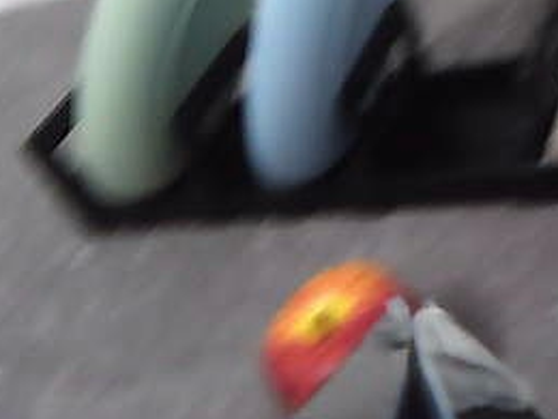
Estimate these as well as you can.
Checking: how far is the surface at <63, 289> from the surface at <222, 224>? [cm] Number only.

10.6

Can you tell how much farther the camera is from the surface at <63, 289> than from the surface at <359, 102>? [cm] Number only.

10.8

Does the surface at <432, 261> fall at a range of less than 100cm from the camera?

yes

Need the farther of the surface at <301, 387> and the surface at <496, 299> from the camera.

surface at <496, 299>

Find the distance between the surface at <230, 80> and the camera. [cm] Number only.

60.1

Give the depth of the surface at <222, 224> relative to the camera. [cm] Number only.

59.0

